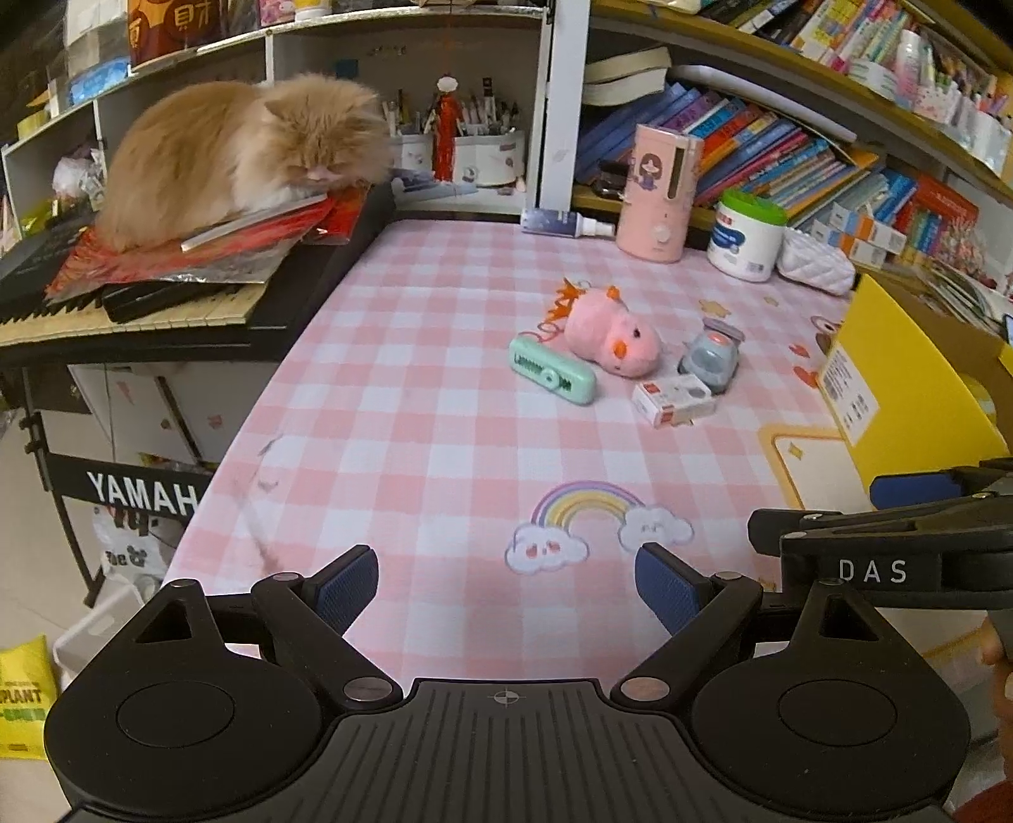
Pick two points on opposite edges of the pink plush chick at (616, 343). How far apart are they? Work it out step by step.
True size ≈ 7.8 cm
Edges: (575, 299), (645, 374)
Apparent size = √((645 - 575)² + (374 - 299)²) = 103 px
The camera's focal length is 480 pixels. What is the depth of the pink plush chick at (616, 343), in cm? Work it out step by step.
Distance = focal length × true size / apparent size = 480 × 7.8 / 103 = 36.3 cm
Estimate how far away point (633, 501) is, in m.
0.273
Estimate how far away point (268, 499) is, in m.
0.254
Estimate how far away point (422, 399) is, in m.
0.327
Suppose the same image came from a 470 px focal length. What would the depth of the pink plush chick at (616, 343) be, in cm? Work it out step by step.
Distance = focal length × true size / apparent size = 470 × 7.8 / 103 = 35.6 cm
